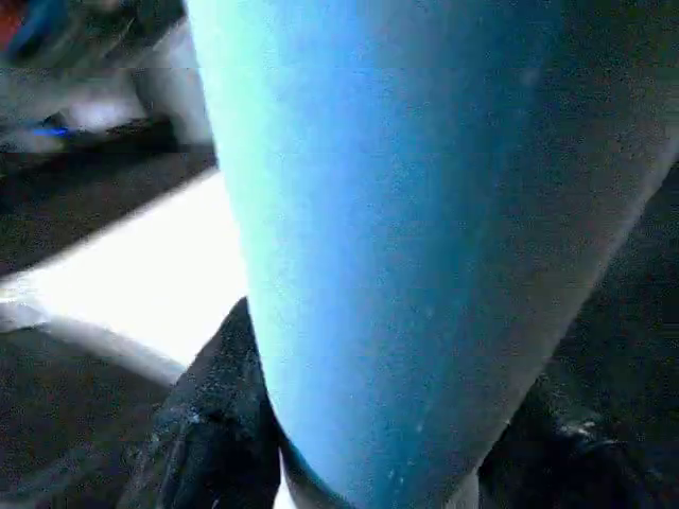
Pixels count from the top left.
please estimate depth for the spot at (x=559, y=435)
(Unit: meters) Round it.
Estimated at 0.06 meters.
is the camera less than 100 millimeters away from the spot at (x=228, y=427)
yes
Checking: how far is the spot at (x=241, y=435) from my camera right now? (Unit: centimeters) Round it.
That's 6 centimeters.
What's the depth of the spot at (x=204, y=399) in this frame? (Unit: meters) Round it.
About 0.06 meters from the camera.
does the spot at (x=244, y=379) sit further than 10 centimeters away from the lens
no
